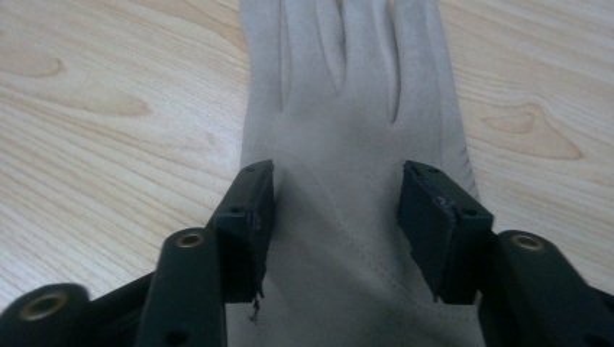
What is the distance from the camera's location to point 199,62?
14.2 cm

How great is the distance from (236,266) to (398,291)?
0.148 ft

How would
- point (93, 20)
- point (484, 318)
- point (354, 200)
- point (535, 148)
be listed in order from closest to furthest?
point (484, 318) < point (354, 200) < point (535, 148) < point (93, 20)

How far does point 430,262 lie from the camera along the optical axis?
3.00 inches

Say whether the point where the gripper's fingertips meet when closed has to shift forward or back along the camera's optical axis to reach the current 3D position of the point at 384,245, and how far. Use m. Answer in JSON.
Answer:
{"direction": "back", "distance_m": 0.021}

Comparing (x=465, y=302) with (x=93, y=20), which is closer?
(x=465, y=302)

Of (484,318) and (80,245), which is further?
(80,245)

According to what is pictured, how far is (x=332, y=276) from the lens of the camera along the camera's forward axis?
88 millimetres

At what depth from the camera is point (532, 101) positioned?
0.432ft

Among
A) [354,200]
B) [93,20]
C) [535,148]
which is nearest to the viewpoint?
[354,200]

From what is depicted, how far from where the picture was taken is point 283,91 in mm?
117

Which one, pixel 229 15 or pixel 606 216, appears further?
pixel 229 15

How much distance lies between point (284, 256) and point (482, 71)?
0.119 m

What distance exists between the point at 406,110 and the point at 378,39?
3.5 centimetres

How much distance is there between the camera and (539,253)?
61mm

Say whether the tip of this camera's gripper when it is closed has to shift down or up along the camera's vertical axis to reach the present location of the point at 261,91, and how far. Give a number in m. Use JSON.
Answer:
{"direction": "up", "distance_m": 0.038}

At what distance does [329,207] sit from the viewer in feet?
0.312

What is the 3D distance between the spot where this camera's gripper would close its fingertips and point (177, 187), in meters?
0.057

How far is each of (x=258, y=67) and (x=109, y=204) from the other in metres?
0.077

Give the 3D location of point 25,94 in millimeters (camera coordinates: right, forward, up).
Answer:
(-122, 136, 34)

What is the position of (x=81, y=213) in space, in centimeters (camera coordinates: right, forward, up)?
(-8.1, 11.3, -1.5)

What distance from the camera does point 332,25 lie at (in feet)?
0.425

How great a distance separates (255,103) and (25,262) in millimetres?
96

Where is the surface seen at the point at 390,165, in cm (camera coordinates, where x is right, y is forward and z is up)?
(2.7, 10.1, 0.2)

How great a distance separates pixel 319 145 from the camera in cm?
10.3

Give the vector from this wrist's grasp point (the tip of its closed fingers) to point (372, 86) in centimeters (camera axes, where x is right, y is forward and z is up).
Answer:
(1.5, 0.1, 3.8)

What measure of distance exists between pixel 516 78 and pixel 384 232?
101 millimetres
